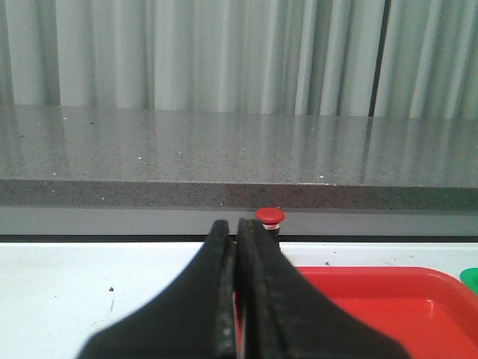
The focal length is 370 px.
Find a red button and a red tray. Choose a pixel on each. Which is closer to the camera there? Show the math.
Red button: pixel (267, 215), depth: about 47.7 cm
Red tray: pixel (420, 307), depth: about 42.2 cm
Compare the depths: 42.2 < 47.7
Answer: red tray
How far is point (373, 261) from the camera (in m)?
0.522
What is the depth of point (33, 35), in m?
0.982
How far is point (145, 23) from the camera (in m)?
0.995
